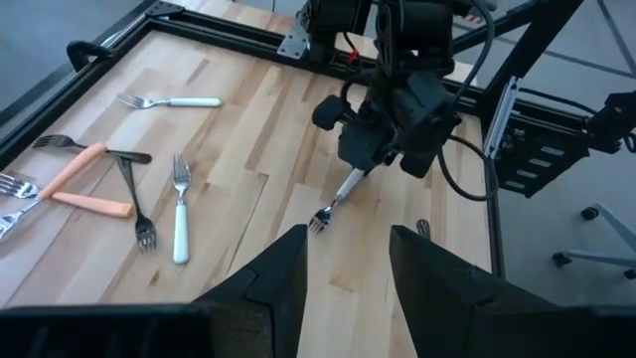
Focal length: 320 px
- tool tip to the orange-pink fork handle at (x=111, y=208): 441 millimeters
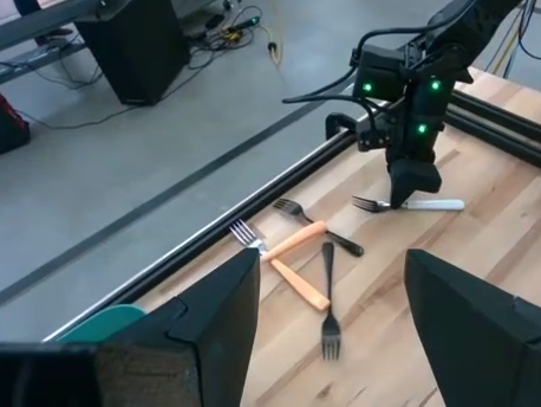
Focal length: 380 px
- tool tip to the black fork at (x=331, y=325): 407 millimeters
